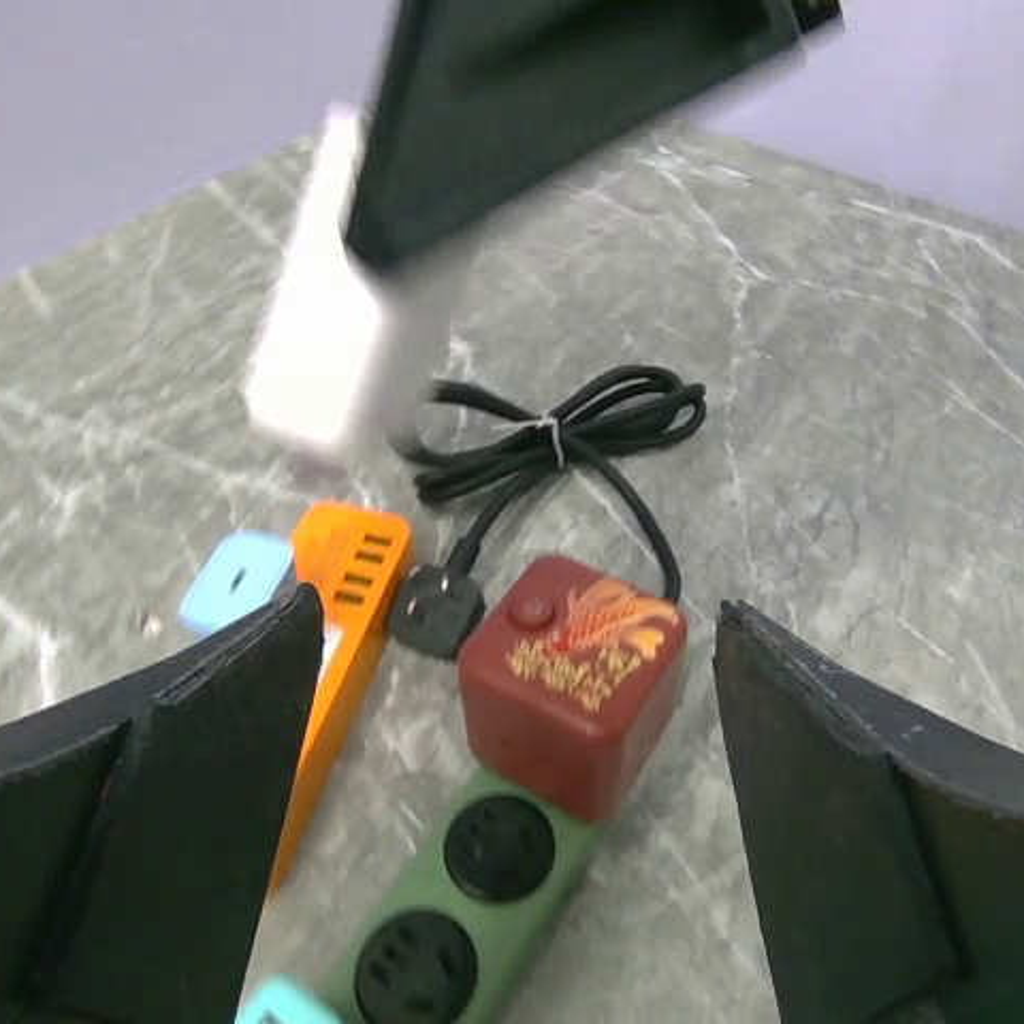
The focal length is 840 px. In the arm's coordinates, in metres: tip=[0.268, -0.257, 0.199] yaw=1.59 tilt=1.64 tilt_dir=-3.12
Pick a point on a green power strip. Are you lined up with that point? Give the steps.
Green power strip: pixel (440, 954)
Spot straight below the gripper: (522, 911)
Error right in the image ≈ -0.024 m
Error up in the image ≈ -0.014 m
Image right, in the arm's axes = (cos(yaw), sin(yaw)) = (cos(1.59), sin(1.59)) = (-0.019, 1.000)
Image up, in the arm's axes = (-sin(yaw), cos(yaw)) = (-1.000, -0.019)
Move = error right · image right + error up · image up = -0.024 · (-0.019, 1.000) + (-0.014) · (-1.000, -0.019) = (0.014, -0.024) m
New position = tip + move = (0.268, -0.257) + (0.014, -0.024) = (0.282, -0.281) m
Distance to move = √(0.014² + (-0.024)²) = 0.028 m
Lined up (within 0.02 m)? 0.028 ≥ 0.02, so no
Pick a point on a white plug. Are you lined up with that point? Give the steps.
White plug: pixel (350, 350)
Spot straight below the gripper: (522, 911)
Error right in the image ≈ -0.033 m
Error up in the image ≈ 0.040 m
Image right, in the arm's axes = (cos(yaw), sin(yaw)) = (cos(1.59), sin(1.59)) = (-0.019, 1.000)
Image up, in the arm's axes = (-sin(yaw), cos(yaw)) = (-1.000, -0.019)
Move = error right · image right + error up · image up = -0.033 · (-0.019, 1.000) + 0.040 · (-1.000, -0.019) = (-0.039, -0.034) m
New position = tip + move = (0.268, -0.257) + (-0.039, -0.034) = (0.229, -0.291) m
Distance to move = √((-0.039)² + (-0.034)²) = 0.052 m
Lined up (within 0.02 m)? 0.052 ≥ 0.02, so no
